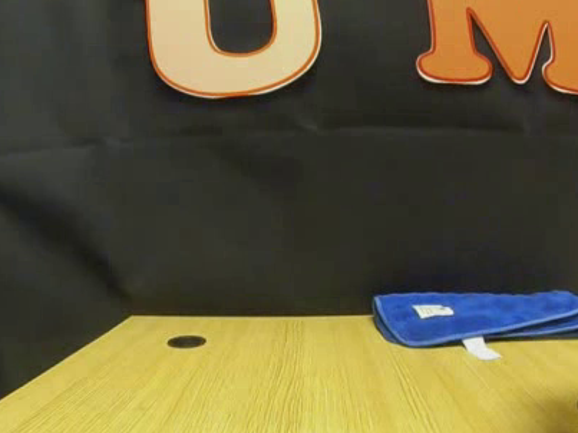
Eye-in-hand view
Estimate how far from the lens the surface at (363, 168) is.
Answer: 71.3 cm.
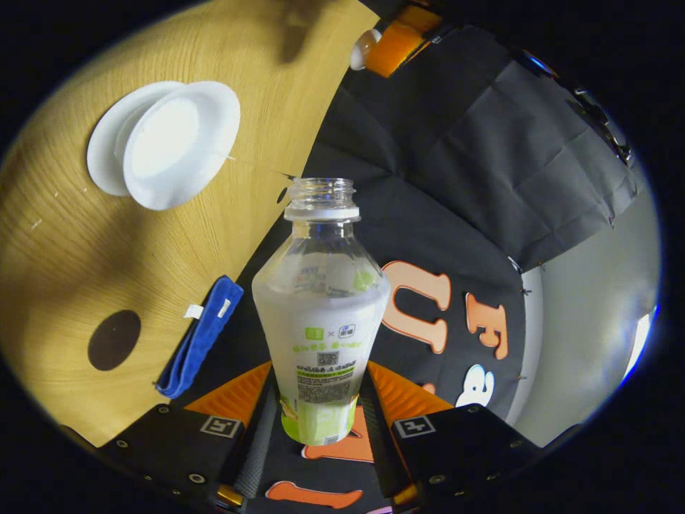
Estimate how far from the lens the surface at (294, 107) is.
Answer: 35.3 cm.
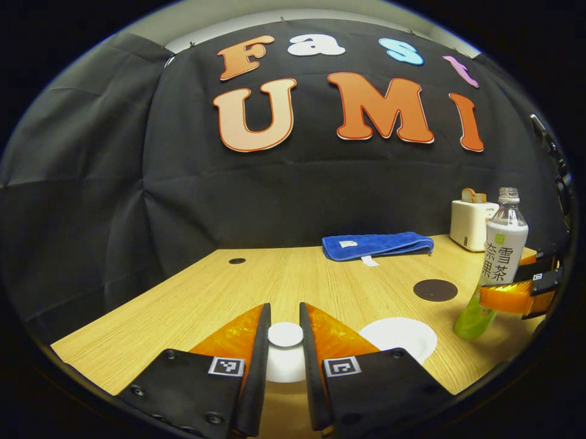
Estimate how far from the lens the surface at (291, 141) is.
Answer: 62.6 cm.
